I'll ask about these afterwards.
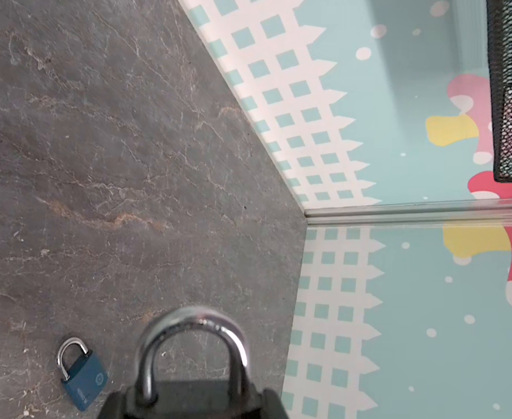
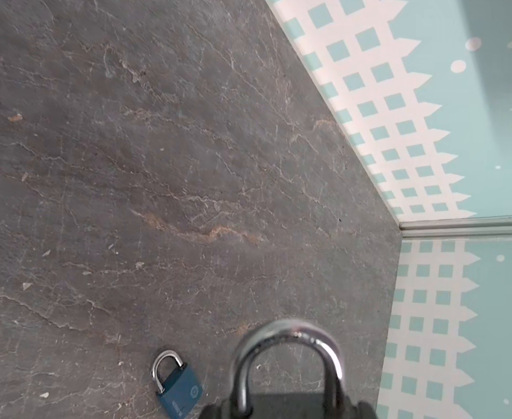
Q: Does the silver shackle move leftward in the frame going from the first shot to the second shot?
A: no
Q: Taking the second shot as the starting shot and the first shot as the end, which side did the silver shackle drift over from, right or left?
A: right
